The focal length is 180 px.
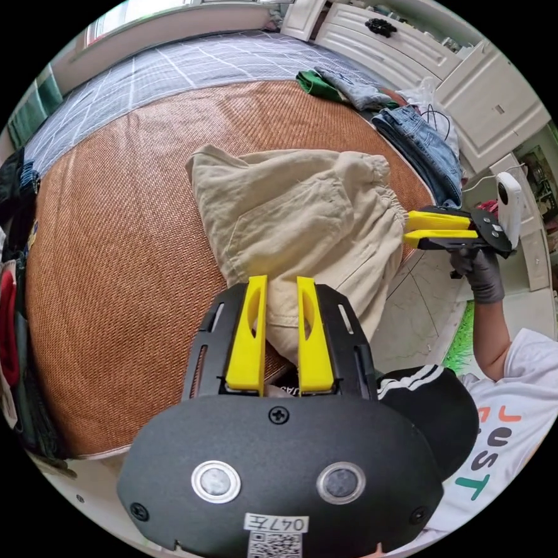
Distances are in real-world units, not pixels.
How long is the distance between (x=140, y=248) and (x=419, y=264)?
9.219 ft

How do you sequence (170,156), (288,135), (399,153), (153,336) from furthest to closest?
(399,153), (288,135), (170,156), (153,336)

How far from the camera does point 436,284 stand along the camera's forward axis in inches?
79.53

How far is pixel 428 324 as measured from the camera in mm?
1880

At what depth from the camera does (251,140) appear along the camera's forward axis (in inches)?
20.86

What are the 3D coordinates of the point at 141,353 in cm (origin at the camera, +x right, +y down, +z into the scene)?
(-32.7, 17.5, 32.5)

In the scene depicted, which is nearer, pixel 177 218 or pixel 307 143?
pixel 177 218

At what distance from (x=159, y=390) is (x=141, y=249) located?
1.156 feet

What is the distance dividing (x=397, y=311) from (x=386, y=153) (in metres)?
1.70

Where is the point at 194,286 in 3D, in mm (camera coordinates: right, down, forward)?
(-199, 17, 390)

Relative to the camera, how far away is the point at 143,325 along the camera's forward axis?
0.34m

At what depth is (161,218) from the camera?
40.4cm

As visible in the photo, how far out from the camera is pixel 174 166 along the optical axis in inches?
17.56

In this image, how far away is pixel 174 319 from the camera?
14.31 inches

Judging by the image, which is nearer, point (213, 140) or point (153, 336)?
point (153, 336)

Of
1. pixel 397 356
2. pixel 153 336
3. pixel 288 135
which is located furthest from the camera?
pixel 397 356

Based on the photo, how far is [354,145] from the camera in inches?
25.79

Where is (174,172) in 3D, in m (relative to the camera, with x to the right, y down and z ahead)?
(-0.329, -0.335, 0.443)

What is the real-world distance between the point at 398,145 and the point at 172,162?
1159 mm

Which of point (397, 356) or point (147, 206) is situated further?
point (397, 356)

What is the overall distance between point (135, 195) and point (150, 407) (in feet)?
1.92

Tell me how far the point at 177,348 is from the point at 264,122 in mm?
857

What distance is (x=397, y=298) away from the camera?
1799mm
